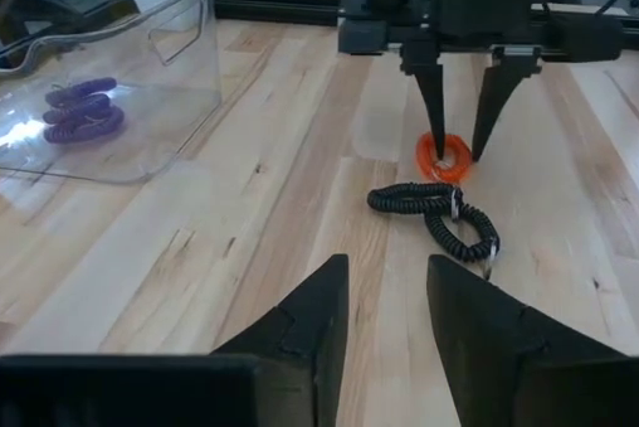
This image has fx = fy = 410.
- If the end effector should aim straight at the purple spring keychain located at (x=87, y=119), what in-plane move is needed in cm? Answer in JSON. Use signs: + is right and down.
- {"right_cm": -23.2, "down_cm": -0.7}
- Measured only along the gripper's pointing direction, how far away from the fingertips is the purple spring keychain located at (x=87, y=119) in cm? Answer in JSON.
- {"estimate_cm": 24.3}
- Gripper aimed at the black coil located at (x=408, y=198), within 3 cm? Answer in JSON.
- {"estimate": false}
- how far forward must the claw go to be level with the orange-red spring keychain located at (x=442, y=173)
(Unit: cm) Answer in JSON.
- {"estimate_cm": 19.9}
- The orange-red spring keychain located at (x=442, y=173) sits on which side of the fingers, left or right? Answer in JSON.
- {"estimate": "right"}
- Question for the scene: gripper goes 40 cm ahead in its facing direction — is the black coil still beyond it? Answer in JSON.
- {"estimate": false}
